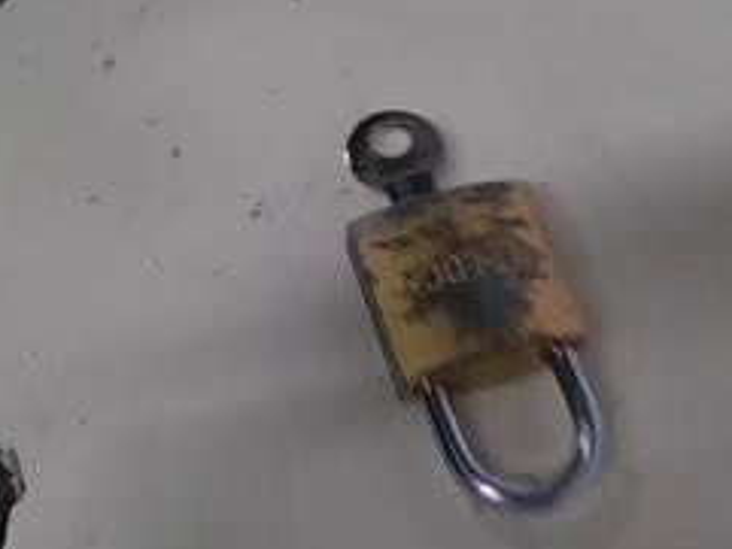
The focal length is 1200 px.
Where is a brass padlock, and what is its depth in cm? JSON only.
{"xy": [469, 301], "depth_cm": 14.1}
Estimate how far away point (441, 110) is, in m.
0.160
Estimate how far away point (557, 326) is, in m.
0.140
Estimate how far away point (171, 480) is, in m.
0.141
